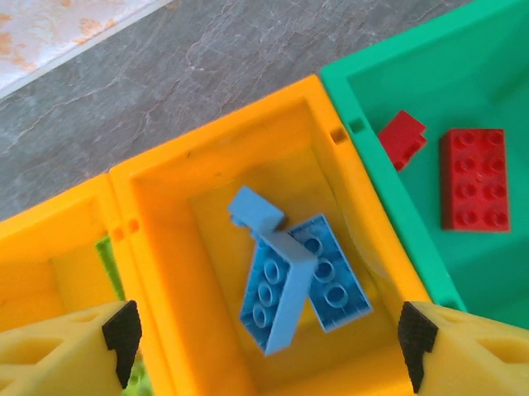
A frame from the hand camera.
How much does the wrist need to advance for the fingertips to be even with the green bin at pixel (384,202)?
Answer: 6.2 centimetres
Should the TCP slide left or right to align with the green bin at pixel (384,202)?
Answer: right
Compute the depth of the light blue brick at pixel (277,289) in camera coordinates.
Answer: 18.4 centimetres
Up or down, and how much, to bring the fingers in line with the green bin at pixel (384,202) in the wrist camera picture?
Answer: up: 0.6 centimetres
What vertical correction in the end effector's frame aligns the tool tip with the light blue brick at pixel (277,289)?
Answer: down: 5.6 centimetres
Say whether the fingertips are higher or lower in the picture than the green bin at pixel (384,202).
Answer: lower
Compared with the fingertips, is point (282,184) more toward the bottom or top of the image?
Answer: top
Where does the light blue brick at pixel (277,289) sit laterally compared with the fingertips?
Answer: right: 0.5 centimetres
